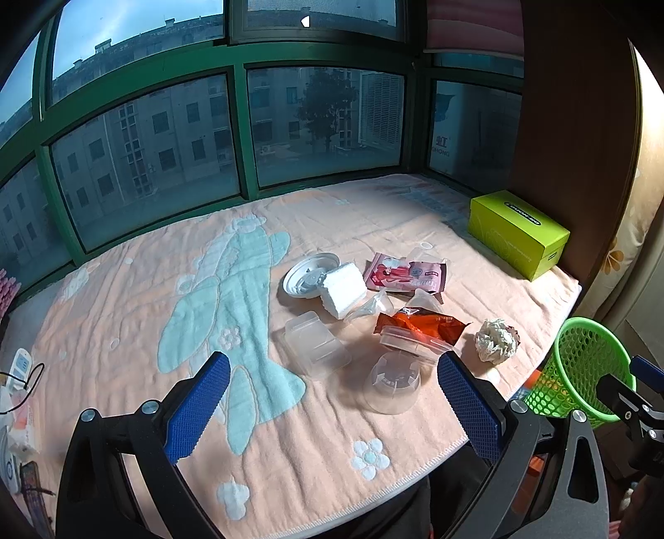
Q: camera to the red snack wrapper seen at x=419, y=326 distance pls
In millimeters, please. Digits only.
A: 249
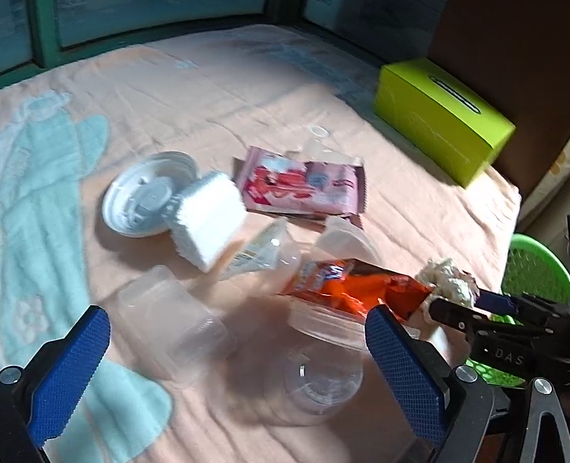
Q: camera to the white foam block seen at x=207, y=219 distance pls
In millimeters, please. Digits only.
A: 227
